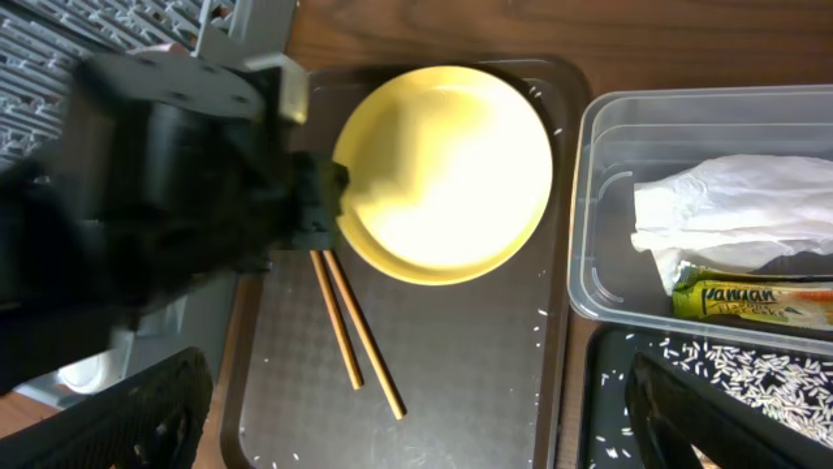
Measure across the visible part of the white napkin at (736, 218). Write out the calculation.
Real size ≈ 7.5 cm
Edge pixels: (721, 158), (749, 269)
Size in the image = √((749 − 721)² + (269 − 158)²) = 114 px
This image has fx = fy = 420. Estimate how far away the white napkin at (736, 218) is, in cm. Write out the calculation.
Depth = focal length × real size ÷ size in the image = 420 × 7.5 ÷ 114 = 27.6 cm
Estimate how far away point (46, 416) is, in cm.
49.1
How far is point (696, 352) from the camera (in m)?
0.292
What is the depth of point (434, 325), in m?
0.357
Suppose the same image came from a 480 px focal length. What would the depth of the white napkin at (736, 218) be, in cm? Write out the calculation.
Depth = focal length × real size ÷ size in the image = 480 × 7.5 ÷ 114 = 31.6 cm
